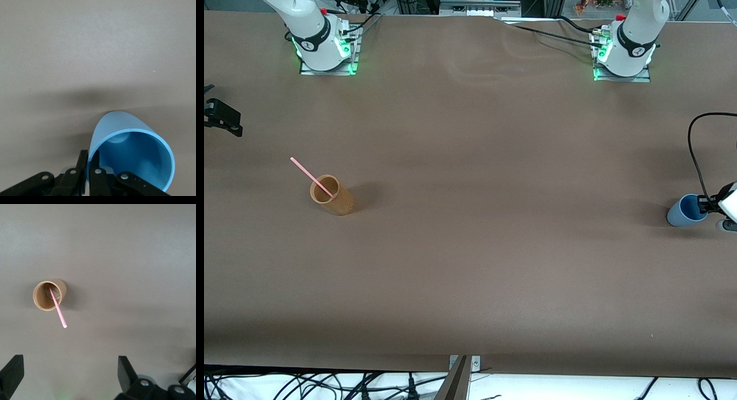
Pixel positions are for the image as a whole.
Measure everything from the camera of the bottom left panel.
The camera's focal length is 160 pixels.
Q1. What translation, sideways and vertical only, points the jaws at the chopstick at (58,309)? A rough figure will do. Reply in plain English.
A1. I'd say 52 millimeters left and 7 millimeters up.

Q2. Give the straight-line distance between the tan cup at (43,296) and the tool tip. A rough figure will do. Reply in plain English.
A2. roughly 364 millimeters

